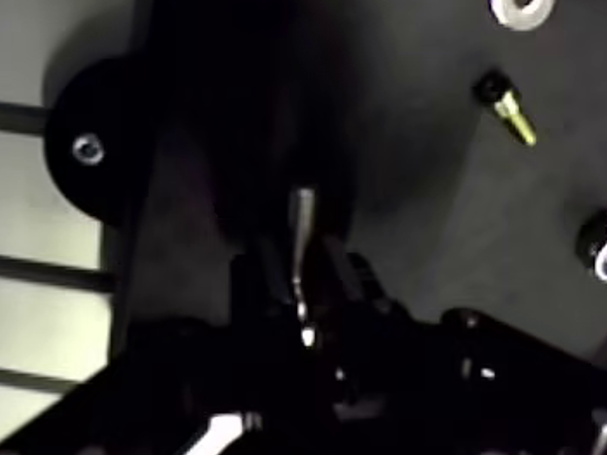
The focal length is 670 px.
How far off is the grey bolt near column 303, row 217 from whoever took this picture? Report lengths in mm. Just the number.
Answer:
171
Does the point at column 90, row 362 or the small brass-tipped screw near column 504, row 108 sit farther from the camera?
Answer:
point at column 90, row 362
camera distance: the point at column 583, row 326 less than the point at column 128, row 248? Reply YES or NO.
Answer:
NO.
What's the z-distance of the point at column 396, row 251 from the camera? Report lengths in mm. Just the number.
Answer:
193
